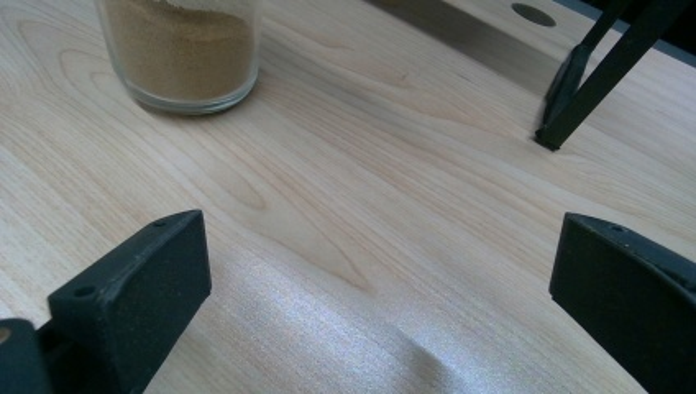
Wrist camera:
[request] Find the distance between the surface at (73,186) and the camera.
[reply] Depth: 13.9 cm.
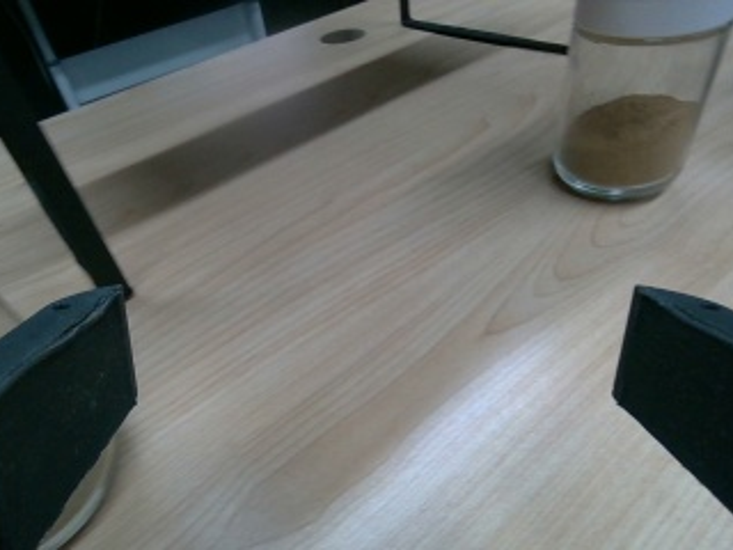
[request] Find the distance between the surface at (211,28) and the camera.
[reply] Depth: 159.6 cm.
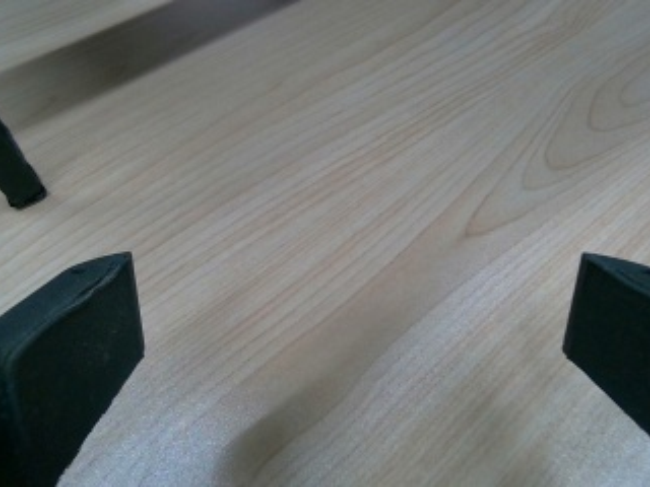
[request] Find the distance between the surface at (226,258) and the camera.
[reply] Depth: 16.9 cm.
